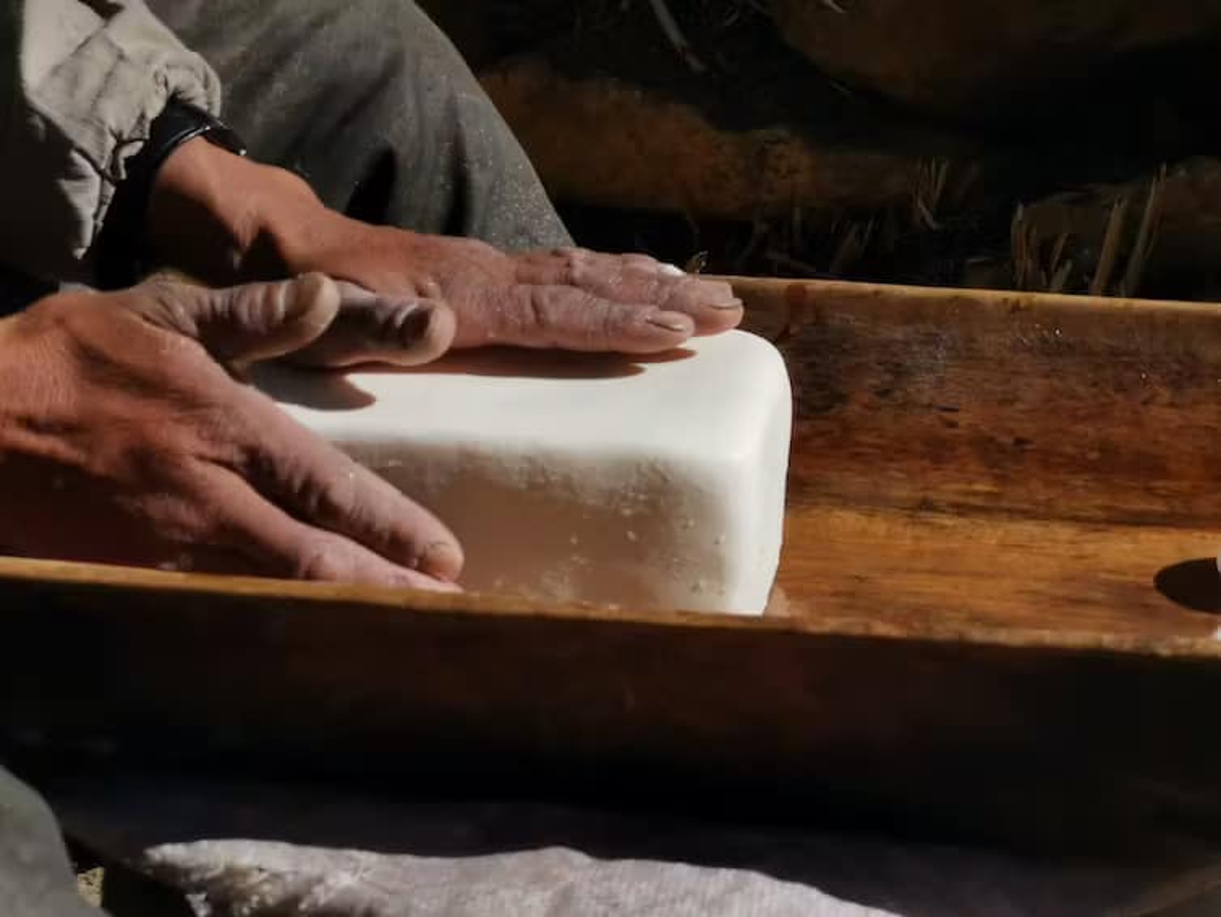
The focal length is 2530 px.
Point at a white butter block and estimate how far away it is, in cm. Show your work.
Location: (583, 464)
Edge pixels: (263, 386), (782, 498)
Apparent size = sqrt((782 - 263)^2 + (498 - 386)^2) = 531 px
Actual size ≈ 16.5 cm
Depth = focal length * actual size / apparent size = 2530 * 16.5 / 531 = 78.6 cm
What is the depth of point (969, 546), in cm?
91.6
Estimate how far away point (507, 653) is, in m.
0.71
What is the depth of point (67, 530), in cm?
77.8
